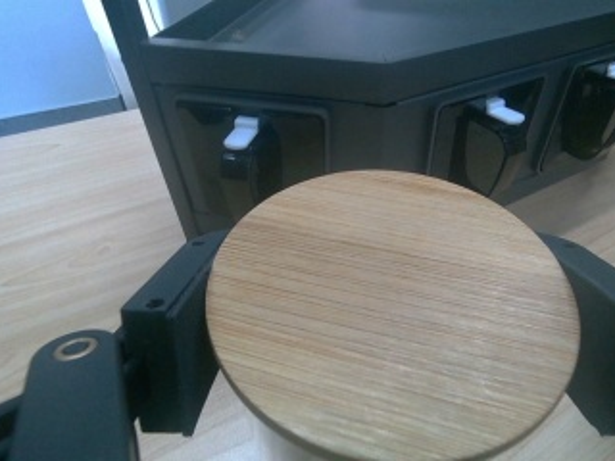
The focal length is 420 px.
- What depth would a depth sensor at the camera report for the wooden-lidded jar near (393, 312), in m?
= 0.063
- Depth estimate for the spot at (423, 108), please. Measure in m.
= 0.206
- Between the spot at (425, 340) and the spot at (435, 79), what's closest to the camera?
= spot at (425, 340)
- For my depth test, please say which of the spot at (571, 97) and the spot at (439, 97) is the farther object.
= spot at (571, 97)
- Give the depth of the spot at (368, 141) relative to the camera. Measure in m.
= 0.208
- Camera-to-spot at (600, 208) range, in m?
= 0.329
